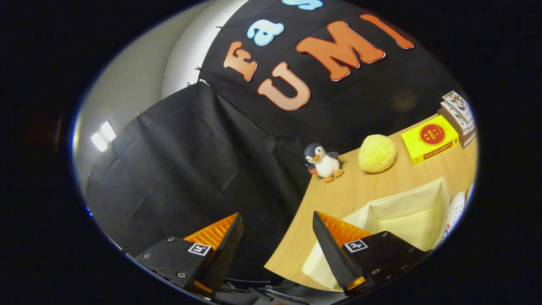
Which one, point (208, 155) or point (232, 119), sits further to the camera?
point (232, 119)

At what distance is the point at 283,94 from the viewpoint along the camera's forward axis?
0.798m

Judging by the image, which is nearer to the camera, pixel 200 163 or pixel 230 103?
pixel 200 163

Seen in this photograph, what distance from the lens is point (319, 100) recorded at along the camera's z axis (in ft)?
2.357

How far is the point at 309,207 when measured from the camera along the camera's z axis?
62.8 centimetres

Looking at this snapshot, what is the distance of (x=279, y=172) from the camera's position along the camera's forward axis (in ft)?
3.660

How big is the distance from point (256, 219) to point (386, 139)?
1007 mm

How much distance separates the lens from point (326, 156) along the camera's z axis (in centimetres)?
64.7

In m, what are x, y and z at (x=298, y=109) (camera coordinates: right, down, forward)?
(0.150, -0.362, 0.843)

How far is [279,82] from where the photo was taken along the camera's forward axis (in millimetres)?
734

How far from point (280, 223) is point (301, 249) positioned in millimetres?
671

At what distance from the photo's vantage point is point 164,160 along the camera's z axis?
0.701 meters

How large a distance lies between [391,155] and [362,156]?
0.133 metres

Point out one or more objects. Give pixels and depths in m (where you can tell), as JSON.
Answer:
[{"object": "bright ceiling light", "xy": [103, 136]}, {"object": "wooden counter", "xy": [338, 194], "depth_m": 0.555}, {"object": "small plush penguin", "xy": [324, 163], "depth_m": 0.650}, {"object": "storage box", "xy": [440, 198]}, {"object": "fluffy yellow ball", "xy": [377, 153], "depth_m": 0.417}]

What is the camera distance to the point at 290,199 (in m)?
1.150

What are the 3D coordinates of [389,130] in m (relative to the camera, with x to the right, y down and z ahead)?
(0.665, -0.185, 0.586)

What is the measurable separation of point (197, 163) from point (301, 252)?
0.841 meters

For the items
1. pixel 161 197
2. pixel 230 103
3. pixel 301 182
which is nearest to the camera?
pixel 161 197
